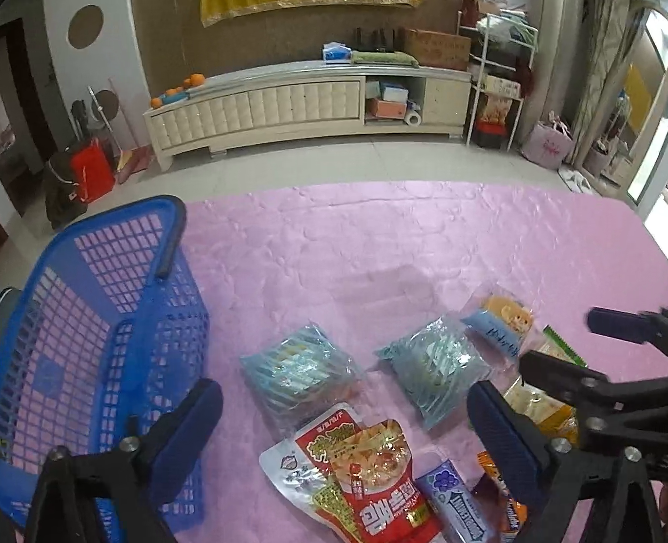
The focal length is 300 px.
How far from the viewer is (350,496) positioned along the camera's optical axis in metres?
0.164

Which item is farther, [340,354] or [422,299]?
[422,299]

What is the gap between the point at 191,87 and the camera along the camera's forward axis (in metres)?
1.187

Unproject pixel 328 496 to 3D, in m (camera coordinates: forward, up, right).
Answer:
(0.167, -0.157, -0.005)

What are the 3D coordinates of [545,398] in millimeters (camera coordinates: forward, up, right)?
(178, -98, 168)

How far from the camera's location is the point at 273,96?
4.118ft

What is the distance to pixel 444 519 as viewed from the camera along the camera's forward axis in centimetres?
14.5

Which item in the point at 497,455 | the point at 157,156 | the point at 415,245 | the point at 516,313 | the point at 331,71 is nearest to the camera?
the point at 497,455

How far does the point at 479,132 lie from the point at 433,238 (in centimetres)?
147.9

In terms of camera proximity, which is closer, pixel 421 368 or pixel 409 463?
pixel 409 463

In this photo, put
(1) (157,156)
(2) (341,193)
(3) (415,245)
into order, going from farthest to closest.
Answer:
1. (1) (157,156)
2. (2) (341,193)
3. (3) (415,245)

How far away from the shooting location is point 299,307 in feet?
0.961

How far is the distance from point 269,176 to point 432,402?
125.2cm

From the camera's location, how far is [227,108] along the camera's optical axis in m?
1.260

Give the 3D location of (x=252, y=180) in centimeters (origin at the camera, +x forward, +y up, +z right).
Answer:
(127.2, 41.4, -36.6)

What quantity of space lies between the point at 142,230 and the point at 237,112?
134.4 cm

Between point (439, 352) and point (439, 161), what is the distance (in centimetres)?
135.6

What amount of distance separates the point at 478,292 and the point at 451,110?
1498mm

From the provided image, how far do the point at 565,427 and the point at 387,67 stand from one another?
1529 mm

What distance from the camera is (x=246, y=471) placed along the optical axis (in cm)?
18.9

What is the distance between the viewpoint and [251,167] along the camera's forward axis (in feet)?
4.431

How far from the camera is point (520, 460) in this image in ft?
0.193

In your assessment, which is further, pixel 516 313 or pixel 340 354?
pixel 516 313
